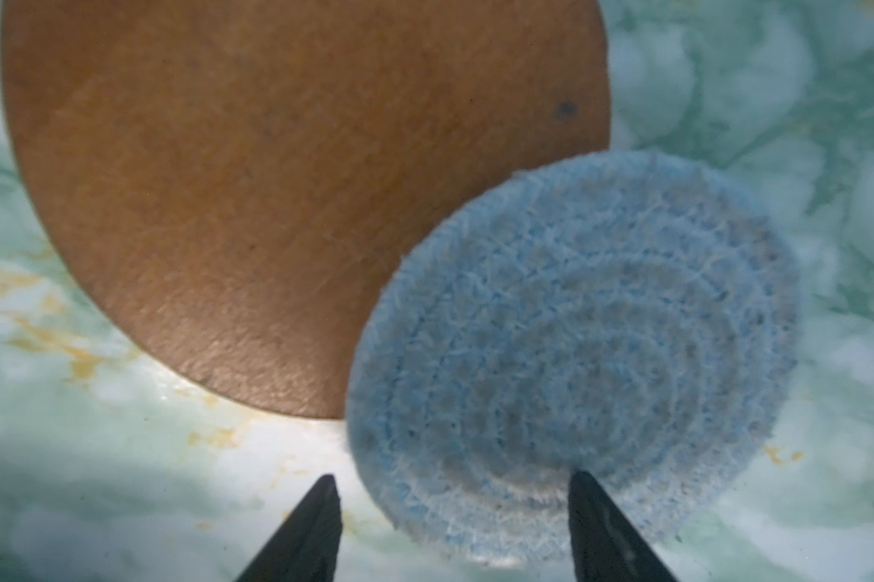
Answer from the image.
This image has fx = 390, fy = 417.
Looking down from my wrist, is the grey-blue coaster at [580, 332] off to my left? Nope.
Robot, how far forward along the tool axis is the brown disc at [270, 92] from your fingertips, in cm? 1.6 cm.
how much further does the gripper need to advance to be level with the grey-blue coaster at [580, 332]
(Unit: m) 0.007 m.
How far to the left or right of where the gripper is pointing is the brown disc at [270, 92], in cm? 3.3 cm left.
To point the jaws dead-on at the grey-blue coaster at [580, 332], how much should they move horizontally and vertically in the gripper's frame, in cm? 2.8 cm right, 4.0 cm up.
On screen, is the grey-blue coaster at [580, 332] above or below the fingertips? Above.
